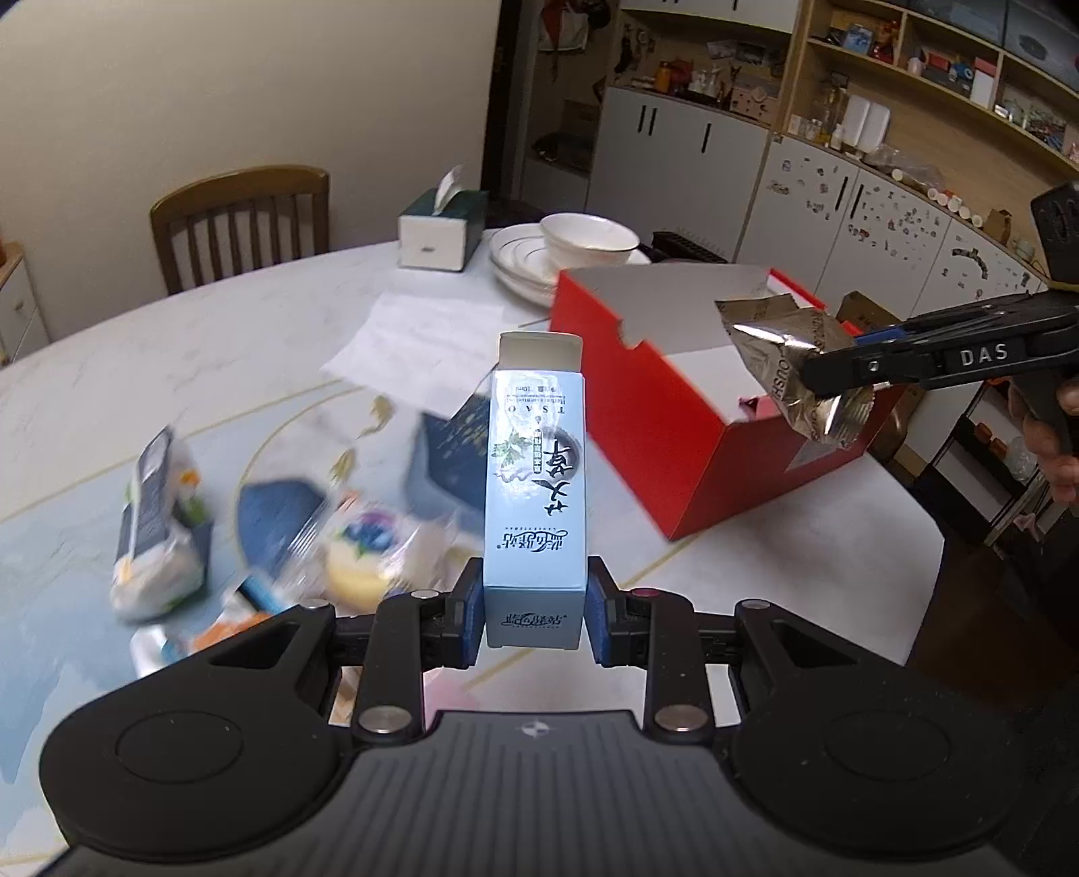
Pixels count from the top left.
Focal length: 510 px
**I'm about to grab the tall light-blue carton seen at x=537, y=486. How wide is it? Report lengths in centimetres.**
3 centimetres

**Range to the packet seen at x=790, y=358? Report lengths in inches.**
8 inches

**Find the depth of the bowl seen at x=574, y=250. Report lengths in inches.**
20 inches

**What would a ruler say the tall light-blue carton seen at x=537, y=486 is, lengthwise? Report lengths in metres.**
0.10 metres

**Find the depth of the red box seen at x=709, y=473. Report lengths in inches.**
12 inches

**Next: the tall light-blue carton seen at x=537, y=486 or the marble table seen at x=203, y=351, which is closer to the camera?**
The tall light-blue carton

